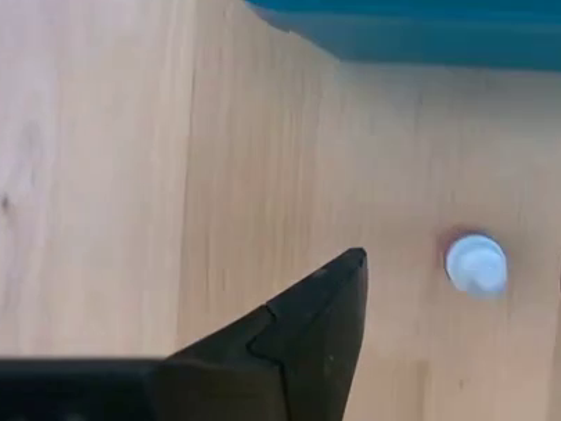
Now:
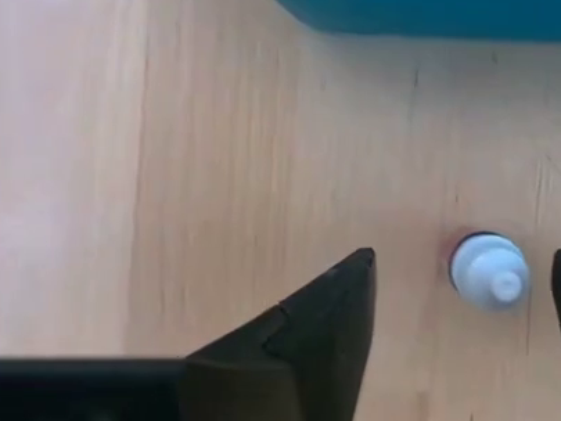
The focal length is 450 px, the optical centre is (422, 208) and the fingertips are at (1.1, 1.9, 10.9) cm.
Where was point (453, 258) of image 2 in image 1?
[447, 253]
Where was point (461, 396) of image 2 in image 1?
[454, 366]
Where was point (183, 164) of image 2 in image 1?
[224, 170]
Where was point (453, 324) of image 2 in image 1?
[447, 309]
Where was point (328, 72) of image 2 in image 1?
[347, 93]
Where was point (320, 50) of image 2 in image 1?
[340, 74]
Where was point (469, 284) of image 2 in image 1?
[460, 276]
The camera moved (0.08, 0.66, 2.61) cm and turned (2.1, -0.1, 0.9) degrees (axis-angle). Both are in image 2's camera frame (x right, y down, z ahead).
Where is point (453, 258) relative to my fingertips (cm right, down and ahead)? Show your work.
Match in image 1: (447, 253)
Lens distortion: small, but there's too little parallax to triangulate reliably
Estimated depth ≈ 12.3 cm
Right of the camera = (x − centre x) × depth ÷ focal length = (453 − 422) × 12.3 ÷ 450 = 0.8 cm
Down from the camera = (y − centre y) × depth ÷ focal length = (258 − 208) × 12.3 ÷ 450 = 1.4 cm
From the fingertips = (right, down, depth) − fingertips = (0.8, 1.4, 12.3) − (1.1, 1.9, 10.9) = (-0.3, -0.5, 1.4) cm
If I closed now, would that point be between the fingertips? maybe
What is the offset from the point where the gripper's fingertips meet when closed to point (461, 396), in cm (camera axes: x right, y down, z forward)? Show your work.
Match in image 1: (454, 366)
Lens distortion: small
Without the rotation = (454, 366) rotated by (-2.1, 0.1, -0.9) degrees = (458, 384)
Shift in y = 384 − 396 = -12 px
Pixels from centre = 384 − 208 = 176 px
Depth = (focal length × move down − pixels from centre × move ahead) ÷ shift = (450 × 0.66 − 176 × 2.61) ÷ (-12) = (297 − 459.36) ÷ (-12) = -162.36 ÷ (-12) = 13.5 cm
Right of the camera = (x − centre x) × depth ÷ focal length = (461 − 422) × 13.5 ÷ 450 = 1.2 cm
Down from the camera = (y − centre y) × depth ÷ focal length = (396 − 208) × 13.5 ÷ 450 = 5.6 cm
From the fingertips = (right, down, depth) − fingertips = (1.2, 5.6, 13.5) − (1.1, 1.9, 10.9) = (0.1, 3.7, 2.6) cm
If I closed now, would that point be between the fingertips? no
